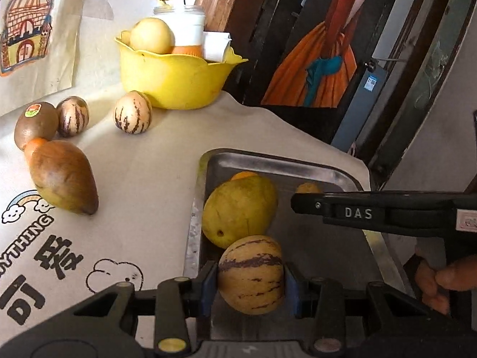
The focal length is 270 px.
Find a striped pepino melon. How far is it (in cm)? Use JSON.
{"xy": [250, 268], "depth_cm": 12.8}
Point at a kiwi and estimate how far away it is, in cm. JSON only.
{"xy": [39, 119], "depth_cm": 20.0}
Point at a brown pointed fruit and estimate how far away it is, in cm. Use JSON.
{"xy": [61, 172], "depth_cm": 16.2}
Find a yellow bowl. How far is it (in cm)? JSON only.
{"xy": [182, 82], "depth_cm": 32.7}
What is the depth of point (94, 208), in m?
0.190
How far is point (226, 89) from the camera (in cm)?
66.4
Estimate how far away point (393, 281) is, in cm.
22.3
